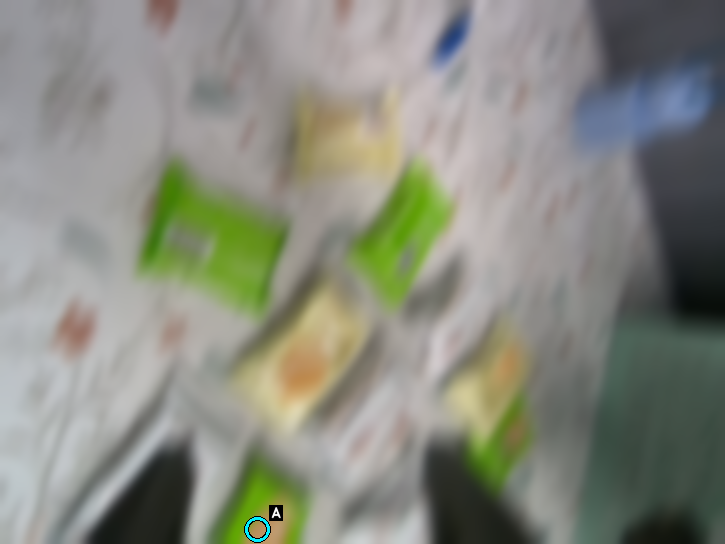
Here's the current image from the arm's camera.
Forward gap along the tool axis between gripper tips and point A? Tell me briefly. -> Still 6.8 cm.
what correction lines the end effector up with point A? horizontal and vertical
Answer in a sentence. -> Translate 2.4 cm left and 14.9 cm down.
